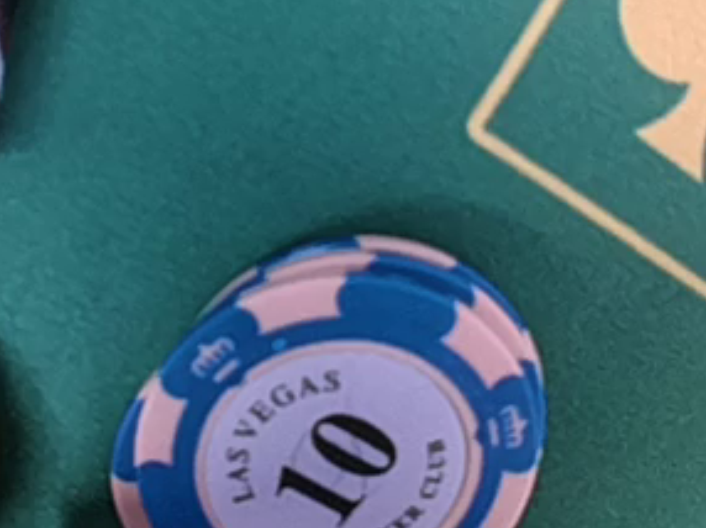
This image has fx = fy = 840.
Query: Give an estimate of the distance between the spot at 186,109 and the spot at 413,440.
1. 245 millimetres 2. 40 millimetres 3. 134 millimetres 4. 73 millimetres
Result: 2
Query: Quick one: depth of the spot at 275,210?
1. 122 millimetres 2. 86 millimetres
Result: 2
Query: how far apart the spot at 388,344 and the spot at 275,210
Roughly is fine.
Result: 19 millimetres
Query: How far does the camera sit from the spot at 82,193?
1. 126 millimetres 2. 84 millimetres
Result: 2
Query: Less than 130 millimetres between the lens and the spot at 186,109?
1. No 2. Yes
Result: 2
